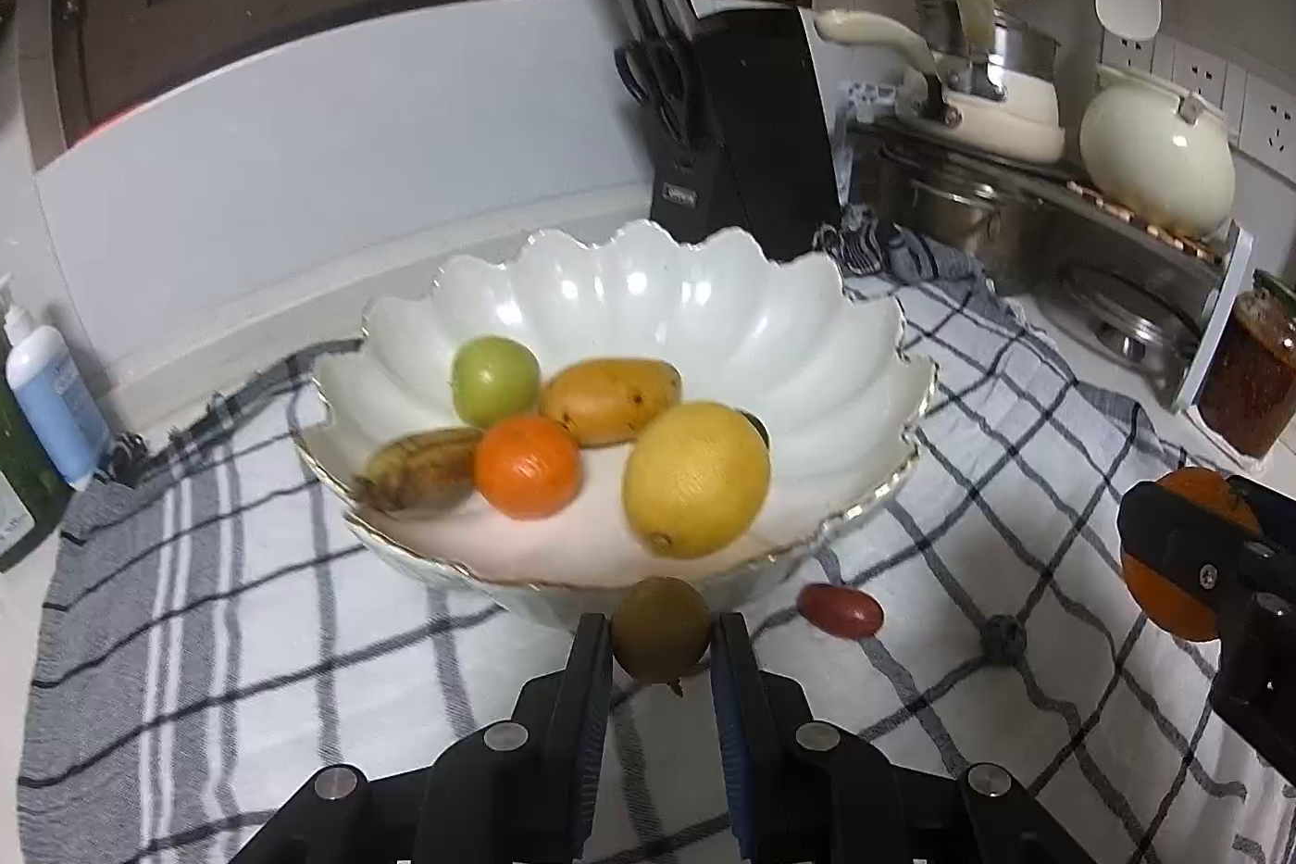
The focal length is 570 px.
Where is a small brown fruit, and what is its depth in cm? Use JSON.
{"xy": [659, 632], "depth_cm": 11.4}
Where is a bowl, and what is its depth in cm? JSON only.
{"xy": [861, 373], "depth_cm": 26.9}
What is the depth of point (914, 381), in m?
0.222
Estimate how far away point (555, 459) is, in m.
0.232
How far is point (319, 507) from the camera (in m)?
0.264
